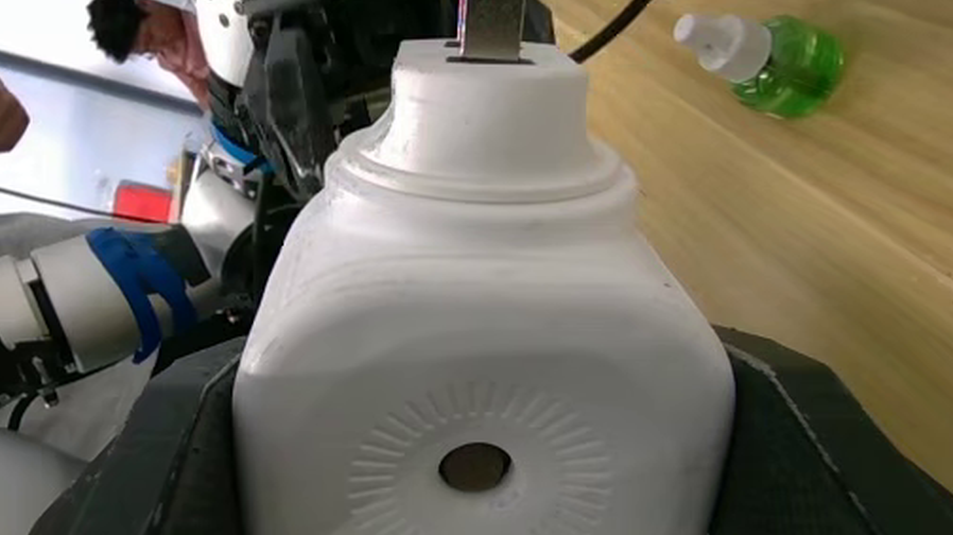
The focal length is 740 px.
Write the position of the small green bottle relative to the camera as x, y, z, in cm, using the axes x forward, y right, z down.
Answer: (33.9, 17.2, -9.9)
